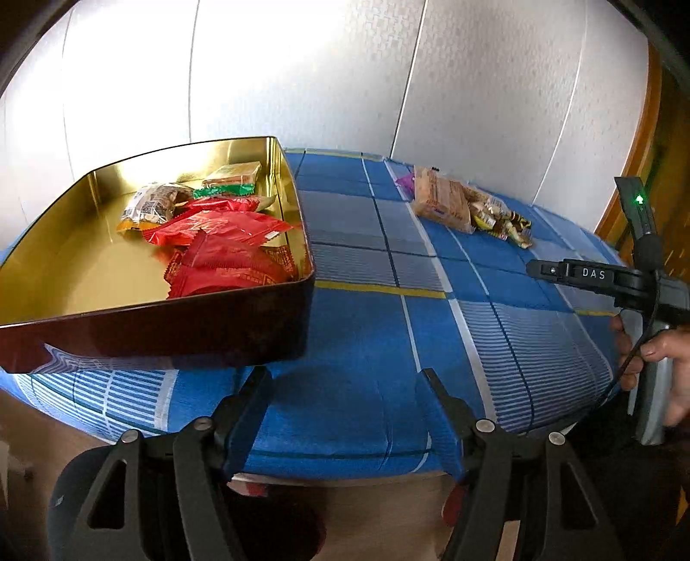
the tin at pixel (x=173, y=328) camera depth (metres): 0.09
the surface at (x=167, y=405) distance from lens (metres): 0.10
